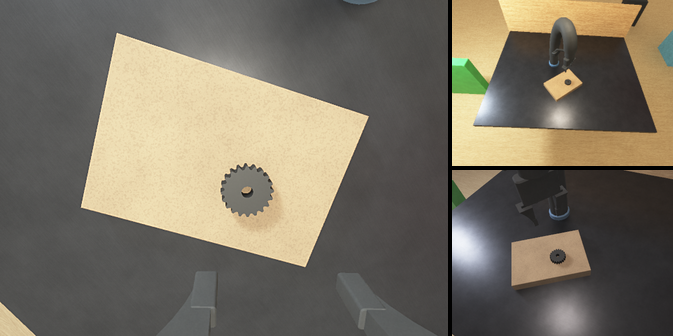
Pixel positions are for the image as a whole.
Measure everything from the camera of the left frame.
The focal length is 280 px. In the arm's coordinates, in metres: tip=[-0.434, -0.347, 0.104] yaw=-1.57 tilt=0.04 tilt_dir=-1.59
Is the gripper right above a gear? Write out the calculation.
Gear: at (250, 198)
Where the gripper would land: (243, 181)
Gap right in the picture ≈ 0.008 m
Gap up in the picture ≈ -0.017 m
Picture right, in the arm's axes = (cos(yaw), sin(yaw)) = (cos(-1.57), sin(-1.57)) = (0.001, -1.000)
Picture up, in the arm's axes = (-sin(yaw), cos(yaw)) = (1.000, 0.001)
Move = gap right * picture right + gap up * picture up = 0.008 * (0.001, -1.000) + (-0.017) * (1.000, 0.001) = (-0.017, -0.008) m
Target = tip + move = (-0.434, -0.347) + (-0.017, -0.008) = (-0.451, -0.355) m
Distance to move = sqrt((-0.017)^2 + (-0.008)^2) = 0.019 m
Lined up (within 0.02 m)? 0.019 < 0.02, so yes
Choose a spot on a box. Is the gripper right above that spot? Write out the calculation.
Box: at (205, 135)
Where the gripper would land: (243, 181)
Gap right in the picture ≈ -0.037 m
Gap up in the picture ≈ 0.044 m
Picture right, in the arm's axes = (cos(yaw), sin(yaw)) = (cos(-1.57), sin(-1.57)) = (0.001, -1.000)
Picture up, in the arm's axes = (-sin(yaw), cos(yaw)) = (1.000, 0.001)
Move = gap right * picture right + gap up * picture up = -0.037 * (0.001, -1.000) + 0.044 * (1.000, 0.001) = (0.044, 0.037) m
Target = tip + move = (-0.434, -0.347) + (0.044, 0.037) = (-0.390, -0.310) m
Distance to move = sqrt(0.044^2 + 0.037^2) = 0.057 m
Lined up (within 0.02 m)? 0.057 >= 0.02, so no
